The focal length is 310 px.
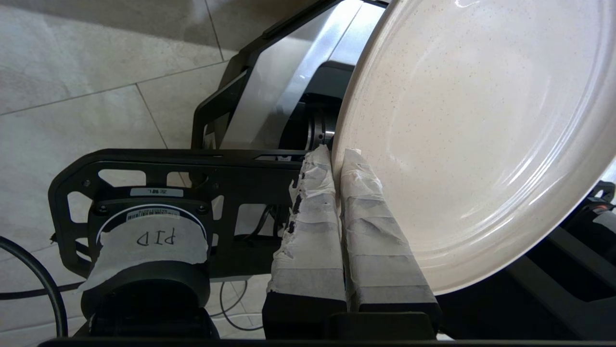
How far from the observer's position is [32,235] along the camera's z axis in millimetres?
749

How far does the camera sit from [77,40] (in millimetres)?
571

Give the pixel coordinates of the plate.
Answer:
(471, 135)

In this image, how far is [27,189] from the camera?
2.256 ft

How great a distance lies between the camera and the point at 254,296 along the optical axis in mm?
1091

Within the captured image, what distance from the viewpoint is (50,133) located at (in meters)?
0.641

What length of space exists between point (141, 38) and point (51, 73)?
7.09 inches

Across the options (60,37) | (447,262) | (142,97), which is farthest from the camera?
(142,97)

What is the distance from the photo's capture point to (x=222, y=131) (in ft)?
1.738

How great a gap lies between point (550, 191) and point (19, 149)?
874 mm

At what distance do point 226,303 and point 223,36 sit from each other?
0.852 m

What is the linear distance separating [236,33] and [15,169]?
553 millimetres

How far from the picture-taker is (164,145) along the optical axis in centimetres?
72.8

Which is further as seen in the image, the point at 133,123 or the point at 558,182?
the point at 133,123

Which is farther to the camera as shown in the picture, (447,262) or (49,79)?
(49,79)

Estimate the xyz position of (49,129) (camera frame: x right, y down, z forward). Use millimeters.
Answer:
(-532, -97, 637)

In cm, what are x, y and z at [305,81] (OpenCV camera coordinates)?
(-0.3, -14.6, 47.7)

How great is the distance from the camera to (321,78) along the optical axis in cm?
48.6
